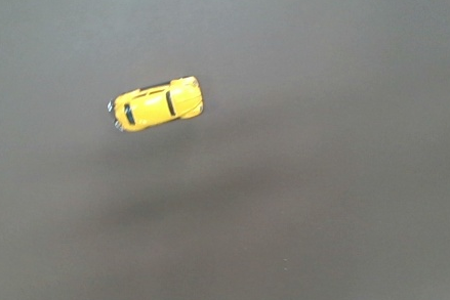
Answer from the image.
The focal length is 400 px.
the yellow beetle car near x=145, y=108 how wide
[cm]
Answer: Just about 4.7 cm.
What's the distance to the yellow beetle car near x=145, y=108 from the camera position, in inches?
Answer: The depth is 18.3 in.
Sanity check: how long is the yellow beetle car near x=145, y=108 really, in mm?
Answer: I make the yellow beetle car near x=145, y=108 about 110 mm.
